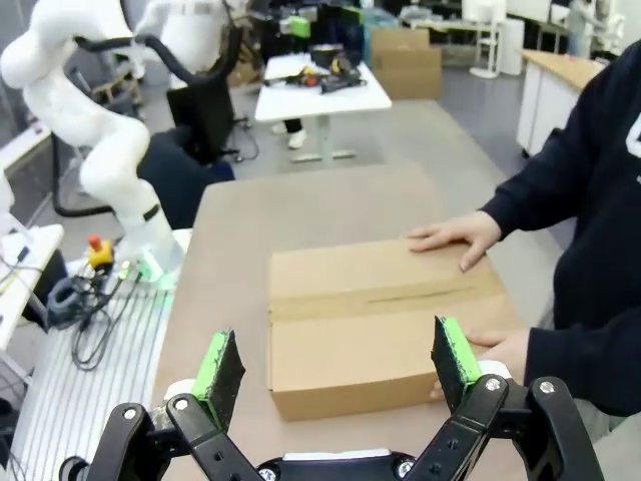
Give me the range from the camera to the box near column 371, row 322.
0.479 metres.
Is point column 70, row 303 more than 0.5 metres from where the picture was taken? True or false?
True.
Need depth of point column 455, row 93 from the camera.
3.910 metres.
